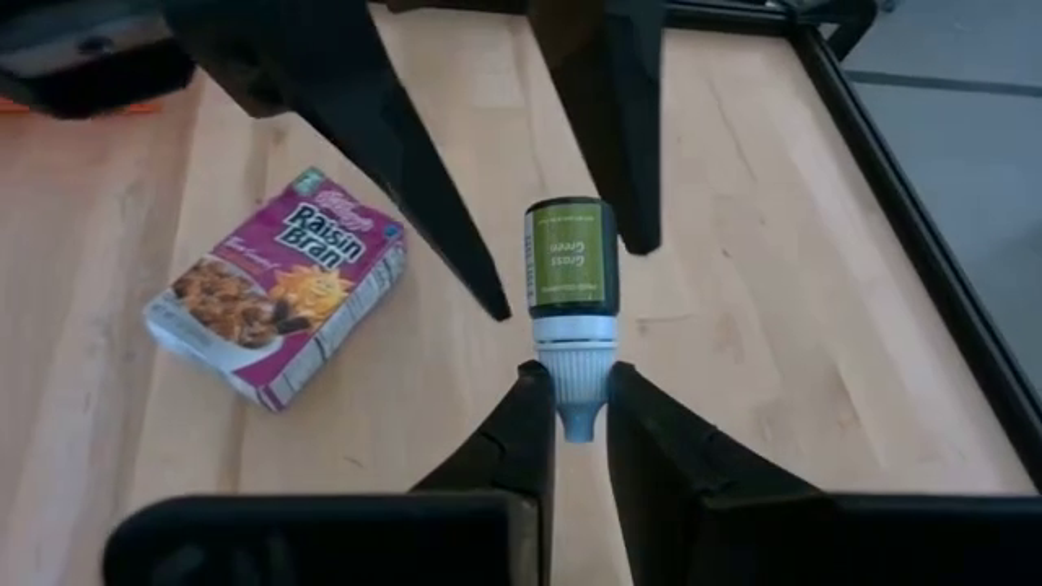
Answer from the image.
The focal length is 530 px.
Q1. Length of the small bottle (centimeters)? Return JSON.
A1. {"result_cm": 4.8}

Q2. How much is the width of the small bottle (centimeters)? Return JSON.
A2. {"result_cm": 1.6}

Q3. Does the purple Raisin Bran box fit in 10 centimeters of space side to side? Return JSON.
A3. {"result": true}

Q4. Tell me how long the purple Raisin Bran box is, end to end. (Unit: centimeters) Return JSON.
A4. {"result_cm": 11.5}

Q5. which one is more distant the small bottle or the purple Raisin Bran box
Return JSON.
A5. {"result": "purple Raisin Bran box"}

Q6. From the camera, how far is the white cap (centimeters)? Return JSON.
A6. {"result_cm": 10.0}

